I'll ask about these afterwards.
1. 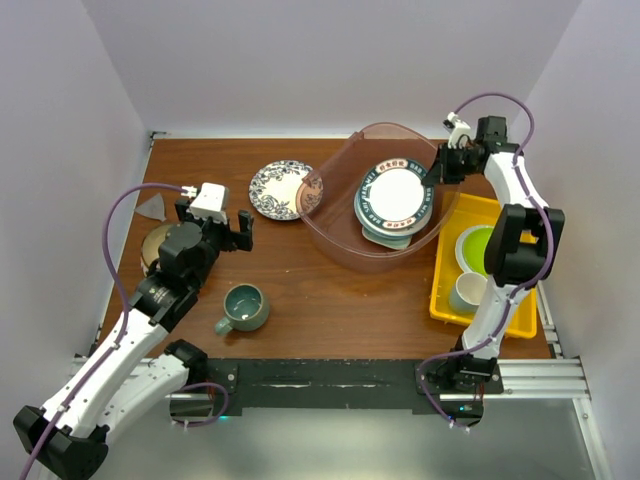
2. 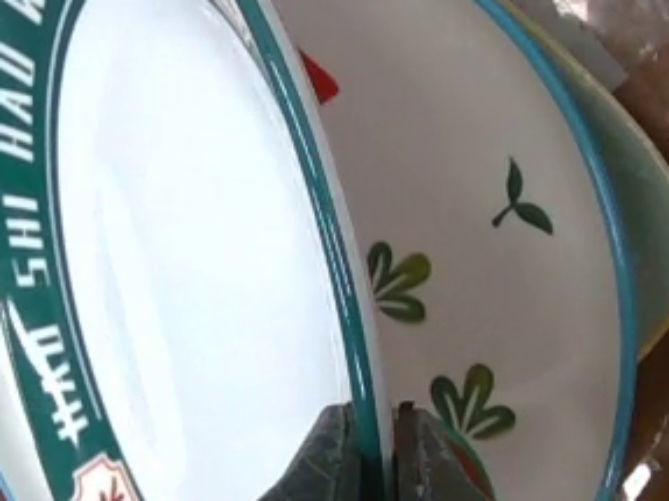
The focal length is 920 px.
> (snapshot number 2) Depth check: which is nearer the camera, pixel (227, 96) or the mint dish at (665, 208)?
pixel (227, 96)
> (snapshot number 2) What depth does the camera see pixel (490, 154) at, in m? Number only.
0.206
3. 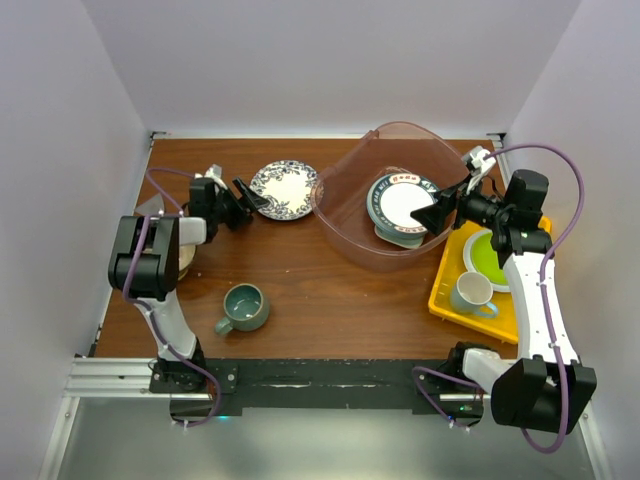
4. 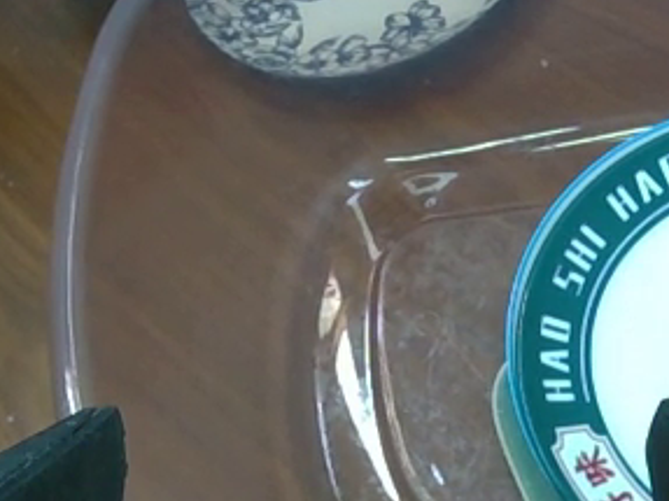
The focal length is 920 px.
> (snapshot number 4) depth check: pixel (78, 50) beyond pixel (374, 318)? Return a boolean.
True
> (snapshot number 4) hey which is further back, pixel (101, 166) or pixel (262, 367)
pixel (262, 367)
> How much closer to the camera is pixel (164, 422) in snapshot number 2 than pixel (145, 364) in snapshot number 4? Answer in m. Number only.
0.226
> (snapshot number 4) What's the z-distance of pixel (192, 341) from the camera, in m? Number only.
0.465
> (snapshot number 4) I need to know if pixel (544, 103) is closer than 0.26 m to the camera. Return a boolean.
False
